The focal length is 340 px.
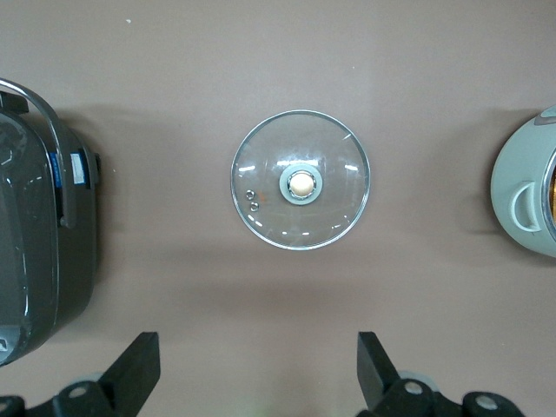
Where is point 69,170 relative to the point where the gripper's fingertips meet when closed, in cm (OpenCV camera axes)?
(-27.3, -11.8, 28.5)

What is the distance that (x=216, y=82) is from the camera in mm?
559

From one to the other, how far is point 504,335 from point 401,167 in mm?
374

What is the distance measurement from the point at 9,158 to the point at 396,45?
1.917ft

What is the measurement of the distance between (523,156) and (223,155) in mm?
470

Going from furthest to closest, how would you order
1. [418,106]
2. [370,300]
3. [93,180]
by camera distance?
[370,300], [418,106], [93,180]

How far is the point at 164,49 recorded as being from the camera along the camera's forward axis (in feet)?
1.805

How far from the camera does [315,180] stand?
552 mm

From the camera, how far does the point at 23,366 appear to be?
62.0 centimetres

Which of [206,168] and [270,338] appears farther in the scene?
[270,338]

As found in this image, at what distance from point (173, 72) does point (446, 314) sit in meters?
0.642

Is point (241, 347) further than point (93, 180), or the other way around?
point (241, 347)

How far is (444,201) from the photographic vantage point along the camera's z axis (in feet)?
1.935

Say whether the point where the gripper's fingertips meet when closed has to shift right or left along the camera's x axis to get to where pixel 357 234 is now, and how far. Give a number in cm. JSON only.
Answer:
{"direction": "right", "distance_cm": 14.6}

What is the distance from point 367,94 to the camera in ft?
1.851

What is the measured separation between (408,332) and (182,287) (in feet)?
1.390

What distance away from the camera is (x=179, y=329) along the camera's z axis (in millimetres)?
615

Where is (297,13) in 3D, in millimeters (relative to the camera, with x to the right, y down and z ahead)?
(27, -324, 545)

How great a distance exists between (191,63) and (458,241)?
55.5 centimetres

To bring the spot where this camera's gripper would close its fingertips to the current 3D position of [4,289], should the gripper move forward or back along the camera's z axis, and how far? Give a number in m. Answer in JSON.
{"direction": "forward", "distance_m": 0.248}

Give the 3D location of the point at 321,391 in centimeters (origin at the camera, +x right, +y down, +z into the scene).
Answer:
(7.8, 33.8, 63.2)

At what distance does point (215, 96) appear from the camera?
1.843 ft

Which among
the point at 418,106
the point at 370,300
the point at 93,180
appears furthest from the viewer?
the point at 370,300

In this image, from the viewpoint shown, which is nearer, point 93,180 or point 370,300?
point 93,180

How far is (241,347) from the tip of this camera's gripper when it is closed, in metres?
0.496

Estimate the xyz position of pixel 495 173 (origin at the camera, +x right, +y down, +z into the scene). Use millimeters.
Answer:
(359, -65, 558)

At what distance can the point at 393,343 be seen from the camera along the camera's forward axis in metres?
0.621
